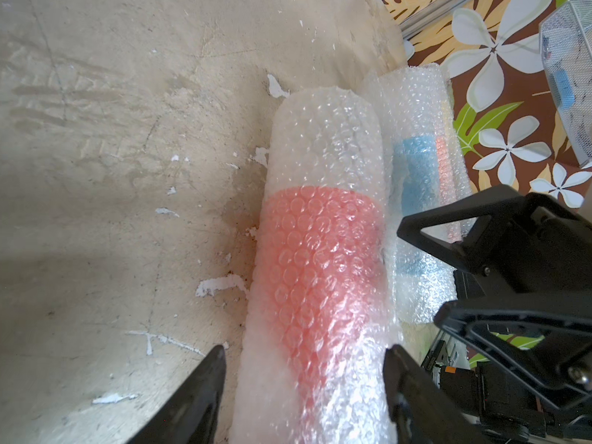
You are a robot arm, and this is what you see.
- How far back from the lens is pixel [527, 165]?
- 55 cm from the camera.
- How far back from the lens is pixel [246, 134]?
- 20 cm from the camera.
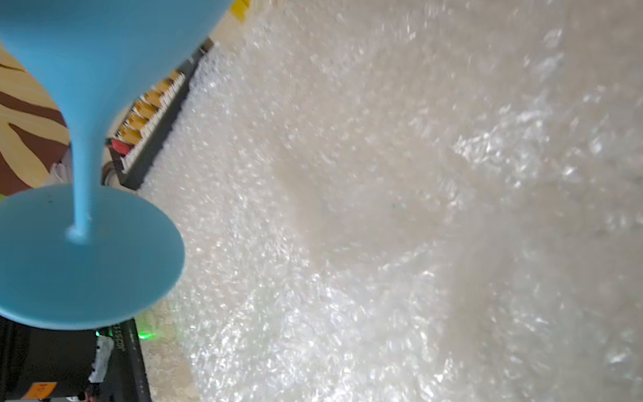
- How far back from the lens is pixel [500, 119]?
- 18 cm from the camera.
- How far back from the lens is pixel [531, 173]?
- 17 cm from the camera.
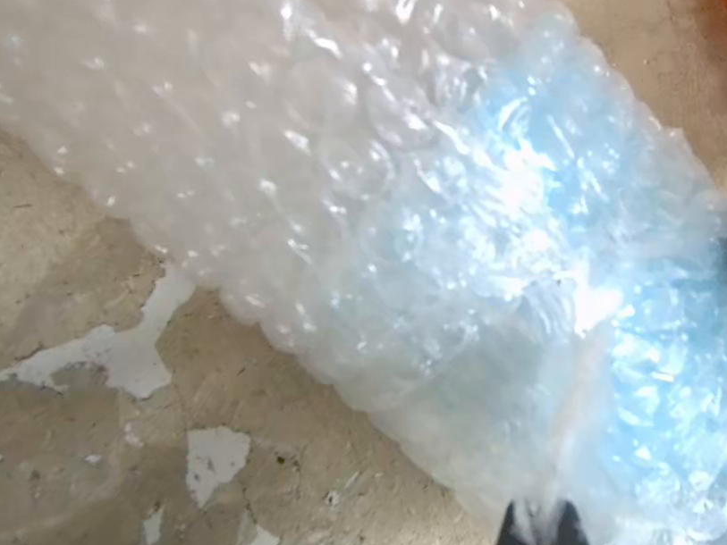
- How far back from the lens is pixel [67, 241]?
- 16 cm from the camera.
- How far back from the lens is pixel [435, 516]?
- 17 cm from the camera.
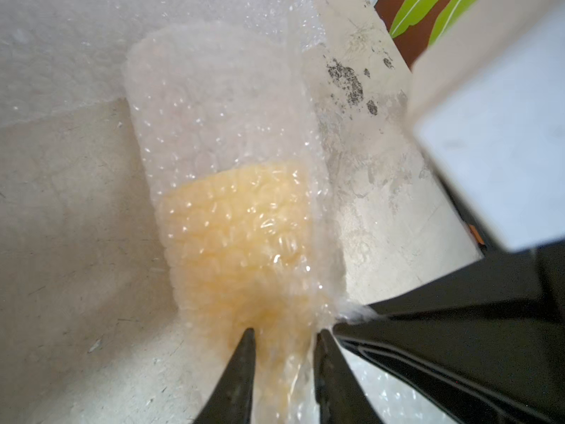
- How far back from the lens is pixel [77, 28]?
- 16 cm from the camera.
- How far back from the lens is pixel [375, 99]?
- 30 cm from the camera.
